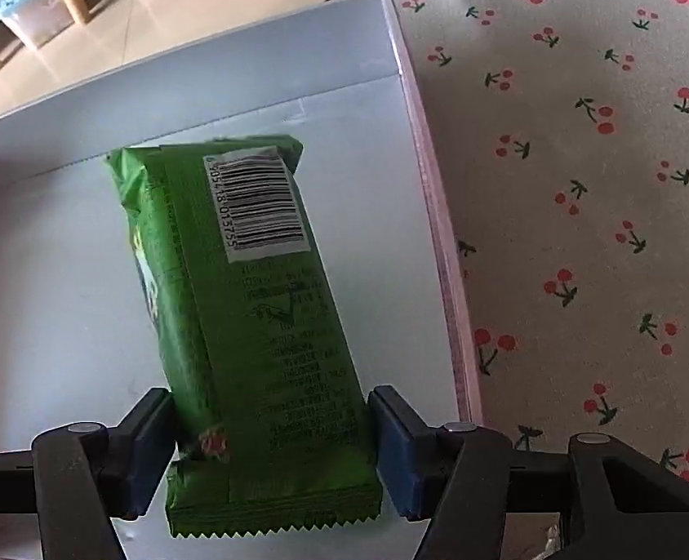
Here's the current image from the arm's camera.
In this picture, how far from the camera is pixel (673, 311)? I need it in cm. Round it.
17

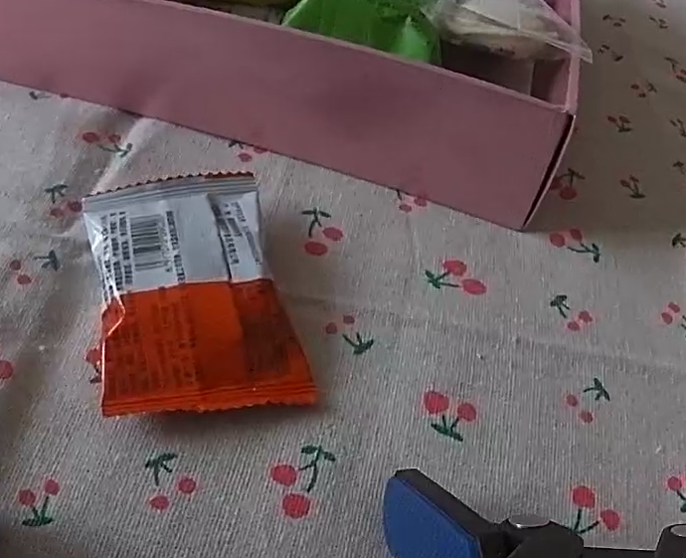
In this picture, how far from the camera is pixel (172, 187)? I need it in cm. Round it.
20

